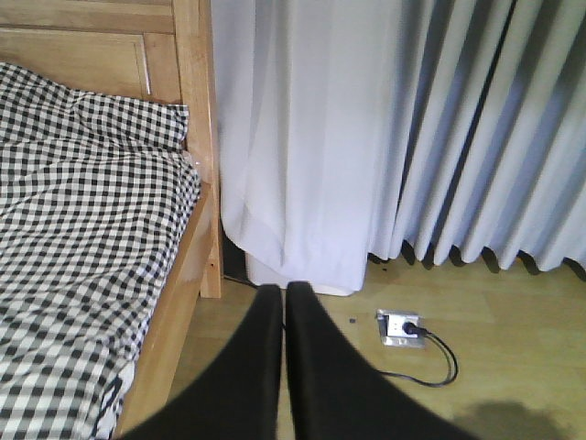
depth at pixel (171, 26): 0.907m.
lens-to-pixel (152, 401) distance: 0.774m.
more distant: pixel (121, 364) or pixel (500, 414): Pixel (500, 414).
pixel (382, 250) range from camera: 1.442m.
